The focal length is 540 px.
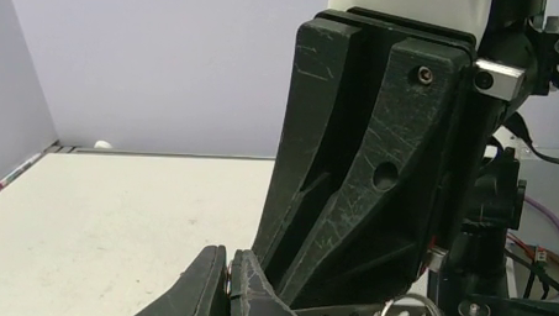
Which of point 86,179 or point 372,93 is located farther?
point 86,179

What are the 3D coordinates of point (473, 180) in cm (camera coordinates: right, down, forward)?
(7.3, 0.9, 20.7)

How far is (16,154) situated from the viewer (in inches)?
38.67

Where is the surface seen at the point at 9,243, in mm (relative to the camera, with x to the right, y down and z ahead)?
(-391, 124, 742)

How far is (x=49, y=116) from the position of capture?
1.07m

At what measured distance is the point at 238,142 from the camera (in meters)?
0.97

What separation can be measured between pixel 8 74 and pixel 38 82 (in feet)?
0.27

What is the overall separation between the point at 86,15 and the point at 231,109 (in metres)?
0.30

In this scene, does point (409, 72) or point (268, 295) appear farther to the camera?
point (409, 72)

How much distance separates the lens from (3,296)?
25.10 inches

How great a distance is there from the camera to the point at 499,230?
54.7cm

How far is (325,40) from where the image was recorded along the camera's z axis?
189mm

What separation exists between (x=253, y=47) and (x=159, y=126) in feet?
0.82

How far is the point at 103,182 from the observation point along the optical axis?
2.890 ft

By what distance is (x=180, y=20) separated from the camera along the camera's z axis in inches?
35.14

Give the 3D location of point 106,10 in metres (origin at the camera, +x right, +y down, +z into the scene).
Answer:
(-0.299, -0.253, 0.923)

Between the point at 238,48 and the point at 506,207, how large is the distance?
0.52 metres

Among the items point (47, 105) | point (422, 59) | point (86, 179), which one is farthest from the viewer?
point (47, 105)

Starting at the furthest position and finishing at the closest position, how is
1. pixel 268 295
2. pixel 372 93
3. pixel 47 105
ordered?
pixel 47 105
pixel 372 93
pixel 268 295

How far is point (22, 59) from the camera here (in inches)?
39.04

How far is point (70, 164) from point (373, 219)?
867mm

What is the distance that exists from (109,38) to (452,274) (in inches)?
27.54
